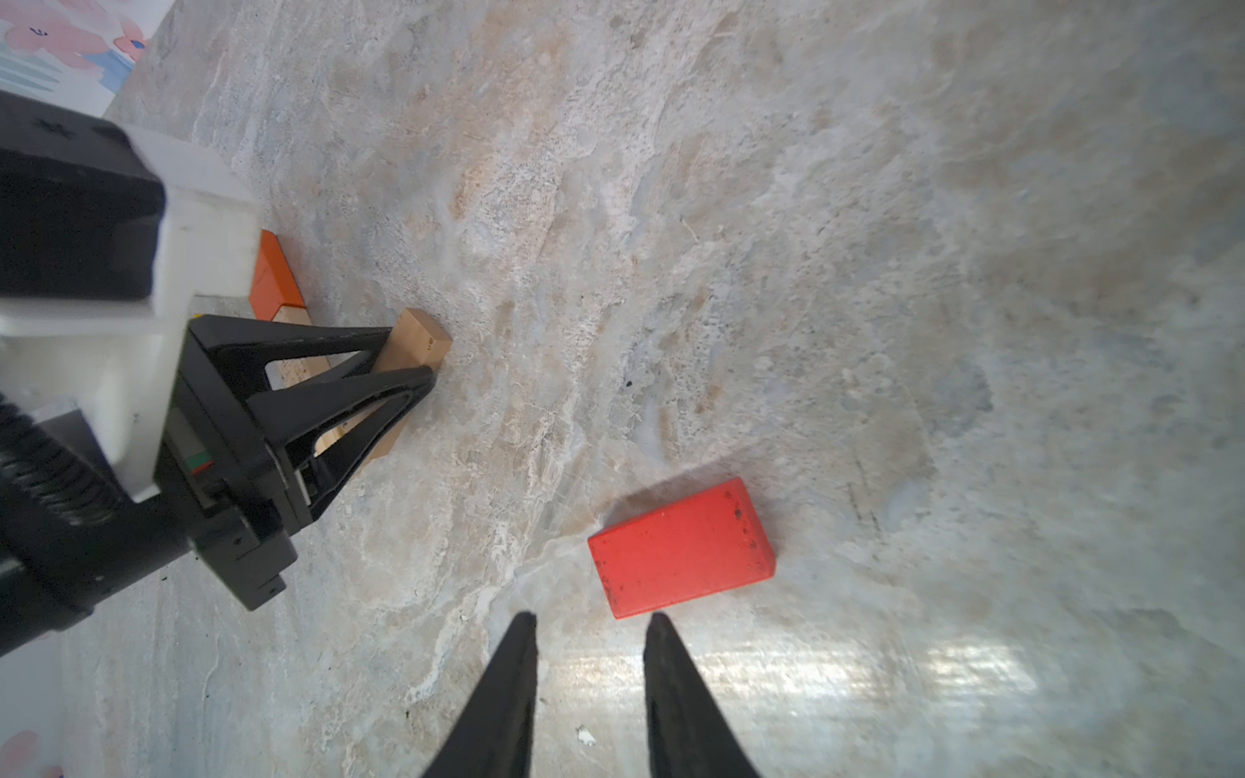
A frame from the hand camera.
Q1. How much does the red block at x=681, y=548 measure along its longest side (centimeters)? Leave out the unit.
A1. 6.3

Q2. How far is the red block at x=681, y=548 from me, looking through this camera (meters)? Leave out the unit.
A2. 0.152

